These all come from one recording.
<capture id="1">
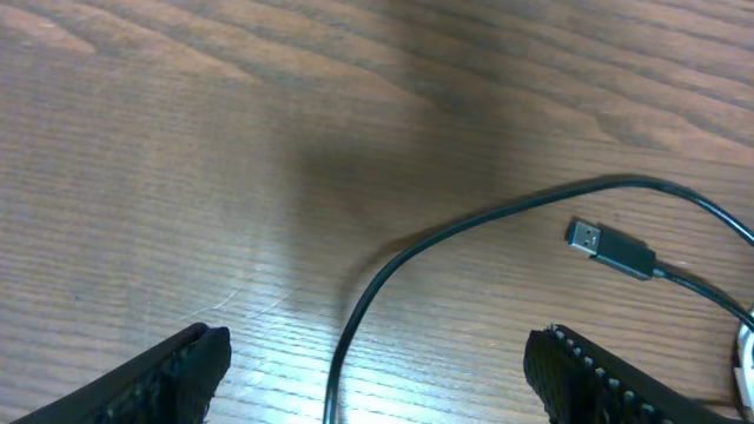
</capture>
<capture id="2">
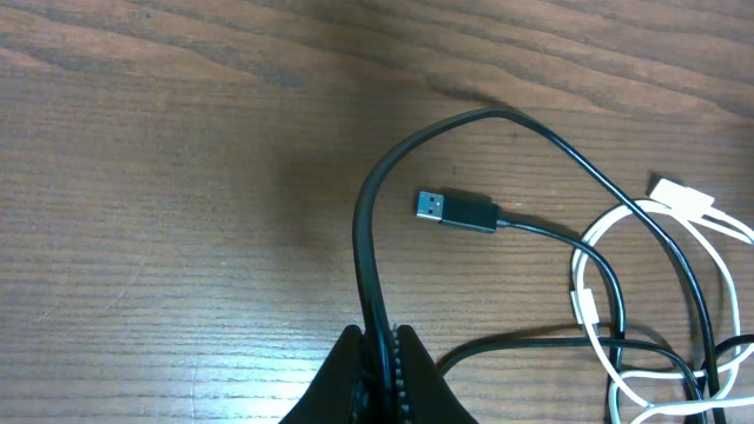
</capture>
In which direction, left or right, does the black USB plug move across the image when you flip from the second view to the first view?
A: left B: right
B
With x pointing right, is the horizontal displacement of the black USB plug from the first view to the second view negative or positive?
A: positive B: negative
B
